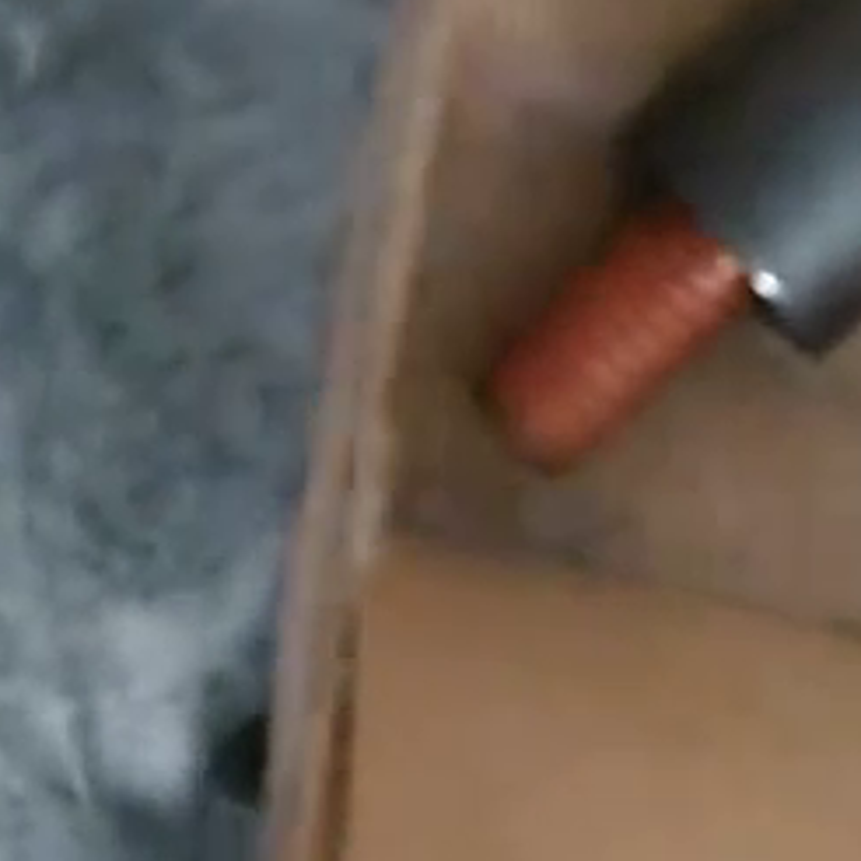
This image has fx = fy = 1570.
1. Estimate the physical length of the copper bolt located at <635, 309> from the picture. Reply in plain English.
About 1.6 centimeters, I think.
